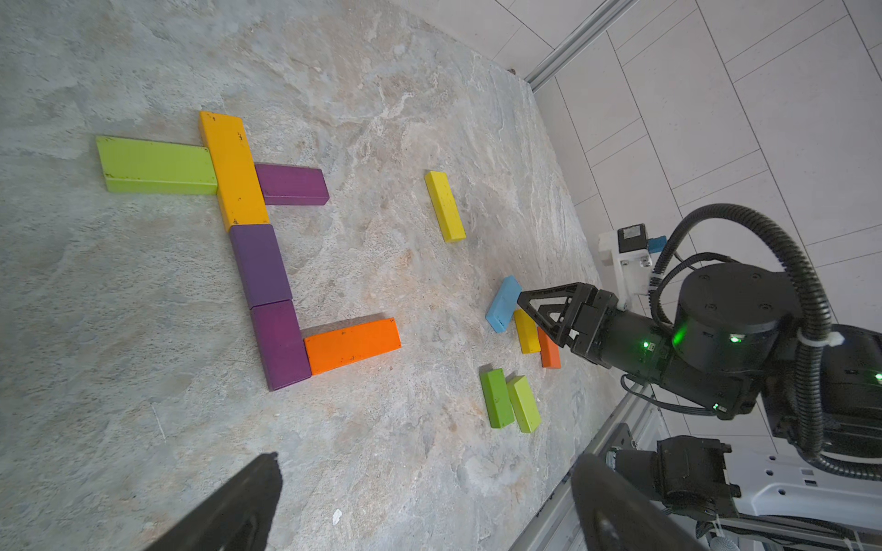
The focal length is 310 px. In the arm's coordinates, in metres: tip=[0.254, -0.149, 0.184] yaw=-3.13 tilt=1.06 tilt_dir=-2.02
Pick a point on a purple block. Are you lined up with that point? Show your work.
Purple block: at (286, 370)
Spot straight below the gripper: (278, 451)
Gap right in the picture: about -0.007 m, ignoring height (the point only appears right of the landing spot because of the viewpoint)
Gap up in the picture: about 0.050 m
Picture right, in the arm's axes = (cos(yaw), sin(yaw)) = (cos(-3.13), sin(-3.13)) = (-1.000, -0.012)
Picture up, in the arm's axes = (-sin(yaw), cos(yaw)) = (0.012, -1.000)
Move = gap right * picture right + gap up * picture up = -0.007 * (-1.000, -0.012) + 0.050 * (0.012, -1.000) = (0.008, -0.050) m
Goal = tip + move = (0.254, -0.149) + (0.008, -0.050) = (0.262, -0.199) m
Length of the move = sqrt(0.008^2 + (-0.050)^2) = 0.051 m
Lined up (within 0.02 m)? 0.051 >= 0.02, so no
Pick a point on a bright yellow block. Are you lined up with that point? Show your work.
Bright yellow block: at (528, 331)
Spot straight below the gripper: (278, 451)
Gap right in the picture: about 0.301 m
Gap up in the picture: about 0.134 m
Picture right, in the arm's axes = (cos(yaw), sin(yaw)) = (cos(-3.13), sin(-3.13)) = (-1.000, -0.012)
Picture up, in the arm's axes = (-sin(yaw), cos(yaw)) = (0.012, -1.000)
Move = gap right * picture right + gap up * picture up = 0.301 * (-1.000, -0.012) + 0.134 * (0.012, -1.000) = (-0.299, -0.138) m
Goal = tip + move = (0.254, -0.149) + (-0.299, -0.138) = (-0.045, -0.287) m
Length of the move = sqrt((-0.299)^2 + (-0.138)^2) = 0.329 m
Lined up (within 0.02 m)? 0.329 >= 0.02, so no
